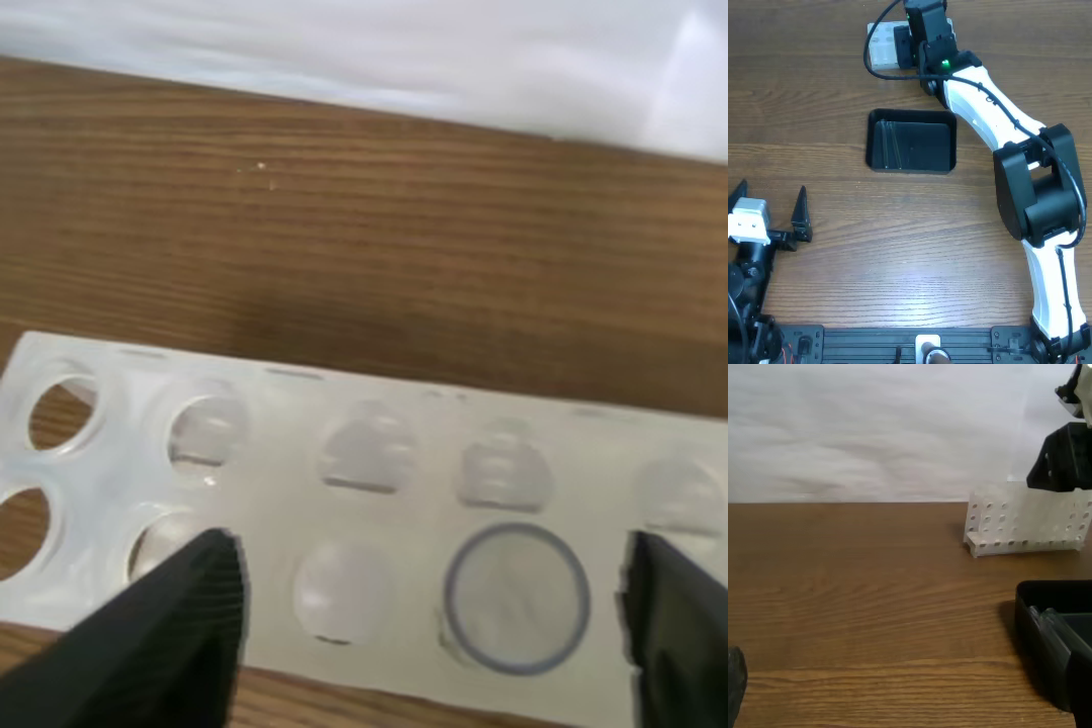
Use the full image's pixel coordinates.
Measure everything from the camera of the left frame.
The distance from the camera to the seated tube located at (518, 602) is 12 cm.
